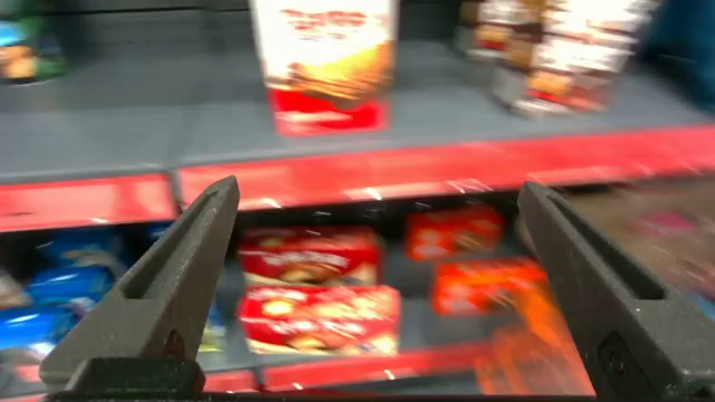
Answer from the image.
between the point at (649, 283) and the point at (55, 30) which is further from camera The point at (55, 30)
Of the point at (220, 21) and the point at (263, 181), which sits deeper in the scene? The point at (220, 21)
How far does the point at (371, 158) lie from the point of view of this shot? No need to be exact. 35 cm
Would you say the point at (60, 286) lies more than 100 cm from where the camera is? No
